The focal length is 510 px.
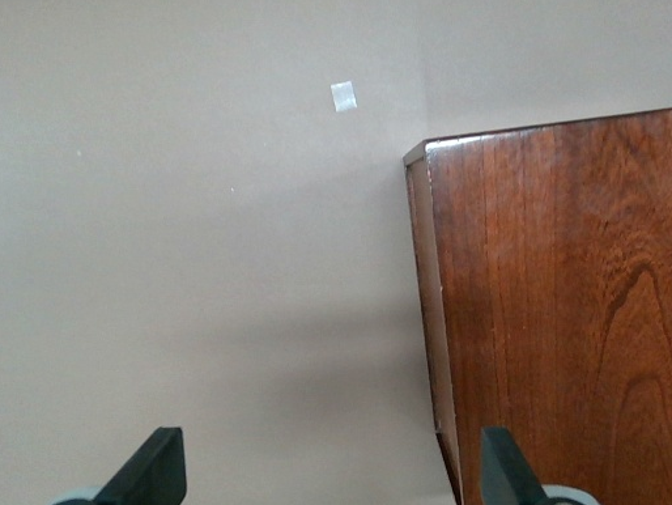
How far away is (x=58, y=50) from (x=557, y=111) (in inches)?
22.58

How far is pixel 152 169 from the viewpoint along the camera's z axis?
0.599m

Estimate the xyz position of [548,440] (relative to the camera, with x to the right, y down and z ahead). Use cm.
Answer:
(17.2, 15.2, 39.9)

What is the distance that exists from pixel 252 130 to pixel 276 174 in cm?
5.7

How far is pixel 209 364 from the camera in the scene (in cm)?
62.5

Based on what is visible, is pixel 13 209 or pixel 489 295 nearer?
pixel 489 295

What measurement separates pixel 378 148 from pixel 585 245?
27.3 cm

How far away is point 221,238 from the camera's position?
0.606 m

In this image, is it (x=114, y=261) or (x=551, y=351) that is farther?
(x=114, y=261)

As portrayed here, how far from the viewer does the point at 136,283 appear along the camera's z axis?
61.7cm

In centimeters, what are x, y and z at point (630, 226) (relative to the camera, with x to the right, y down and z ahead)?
(22.5, -1.9, 37.7)

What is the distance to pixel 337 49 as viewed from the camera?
573mm

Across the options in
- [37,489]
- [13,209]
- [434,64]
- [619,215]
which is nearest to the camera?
[619,215]

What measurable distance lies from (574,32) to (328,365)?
47.7 cm

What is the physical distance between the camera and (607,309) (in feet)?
1.264

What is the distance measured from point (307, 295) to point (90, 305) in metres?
0.266

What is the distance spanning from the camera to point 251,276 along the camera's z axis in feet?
2.000

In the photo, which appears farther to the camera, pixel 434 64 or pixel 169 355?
pixel 169 355

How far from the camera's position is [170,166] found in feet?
1.961

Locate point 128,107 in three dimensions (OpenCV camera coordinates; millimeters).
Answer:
(-238, -166, 591)

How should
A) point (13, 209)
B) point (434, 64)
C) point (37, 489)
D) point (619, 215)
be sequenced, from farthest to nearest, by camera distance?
1. point (37, 489)
2. point (13, 209)
3. point (434, 64)
4. point (619, 215)

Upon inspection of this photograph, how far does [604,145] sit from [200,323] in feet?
1.547

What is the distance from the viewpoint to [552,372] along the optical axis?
39.3 centimetres
